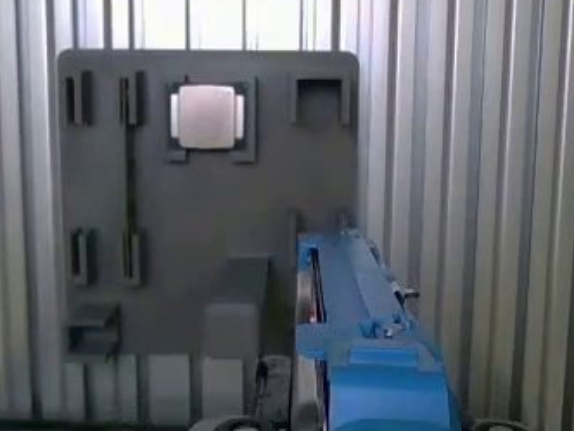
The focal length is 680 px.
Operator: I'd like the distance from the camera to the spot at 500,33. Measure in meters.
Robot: 0.459 m
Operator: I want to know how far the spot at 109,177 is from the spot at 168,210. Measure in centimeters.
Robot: 4.6 cm
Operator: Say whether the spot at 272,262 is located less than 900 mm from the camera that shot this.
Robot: yep
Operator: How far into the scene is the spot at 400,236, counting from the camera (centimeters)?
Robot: 48.5 cm
